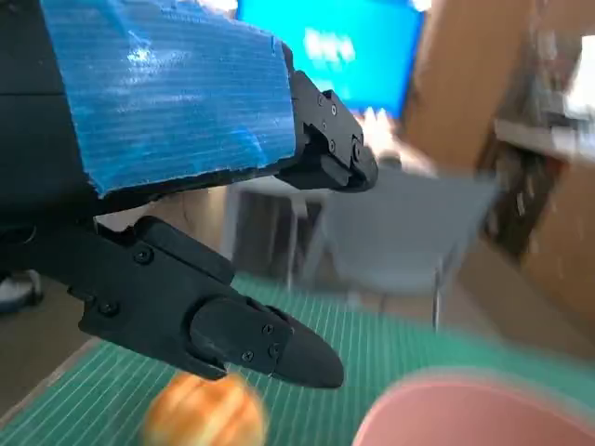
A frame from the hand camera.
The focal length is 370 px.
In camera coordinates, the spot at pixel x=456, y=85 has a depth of 305.2 cm.
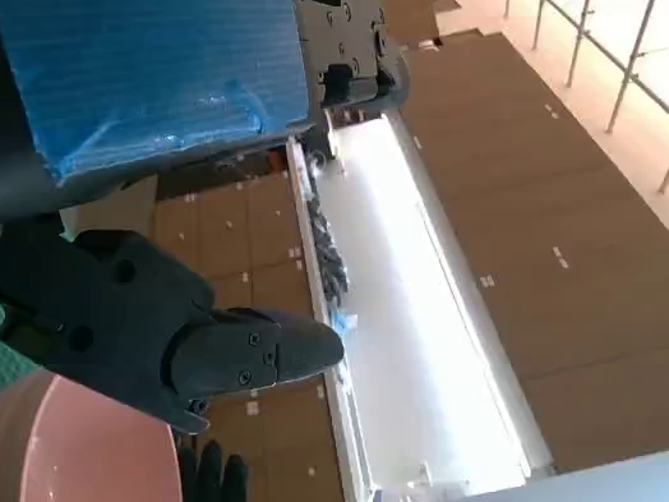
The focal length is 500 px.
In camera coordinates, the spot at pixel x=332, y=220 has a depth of 289.3 cm.
